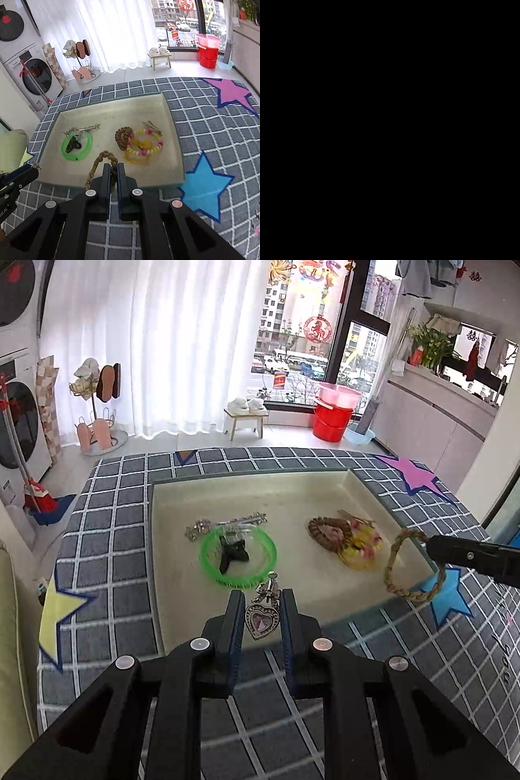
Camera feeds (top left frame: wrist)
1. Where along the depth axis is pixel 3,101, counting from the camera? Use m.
About 0.586 metres.
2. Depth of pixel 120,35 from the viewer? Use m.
About 1.342 metres.
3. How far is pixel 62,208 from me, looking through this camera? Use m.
About 0.059 metres.
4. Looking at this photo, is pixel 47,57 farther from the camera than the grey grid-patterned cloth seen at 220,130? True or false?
True.
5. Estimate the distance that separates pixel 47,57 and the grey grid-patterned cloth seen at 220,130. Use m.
About 1.909 metres.
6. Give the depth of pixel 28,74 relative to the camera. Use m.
About 0.821 metres.
